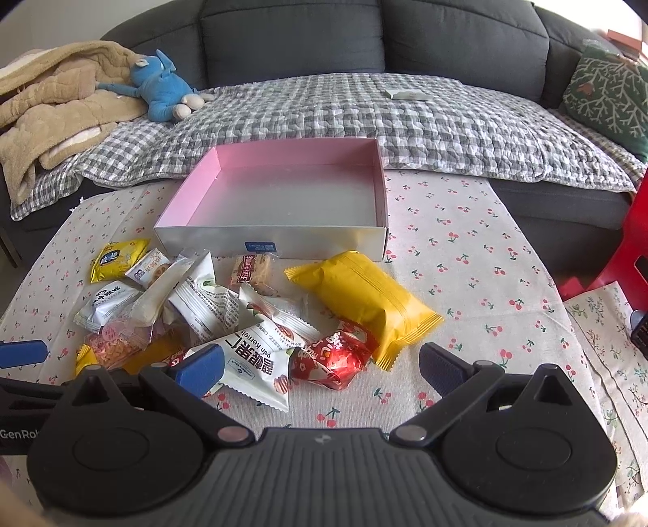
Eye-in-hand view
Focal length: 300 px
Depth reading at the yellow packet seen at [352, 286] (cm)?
23.3
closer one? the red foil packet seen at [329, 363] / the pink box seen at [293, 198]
red foil packet
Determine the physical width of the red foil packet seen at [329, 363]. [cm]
5.0
